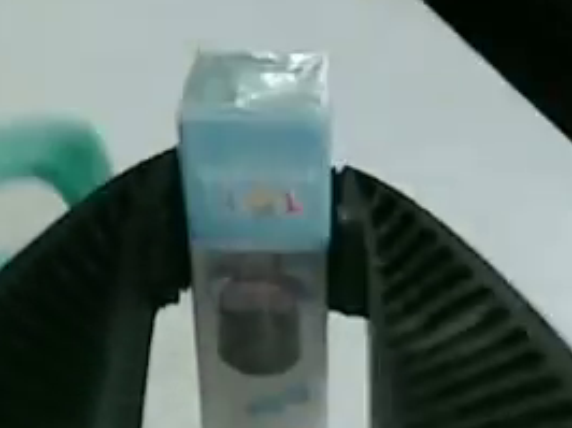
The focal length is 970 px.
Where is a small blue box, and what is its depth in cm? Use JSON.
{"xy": [259, 310], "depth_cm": 14.1}
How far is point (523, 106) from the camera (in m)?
0.537
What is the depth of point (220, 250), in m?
0.135
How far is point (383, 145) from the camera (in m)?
0.484
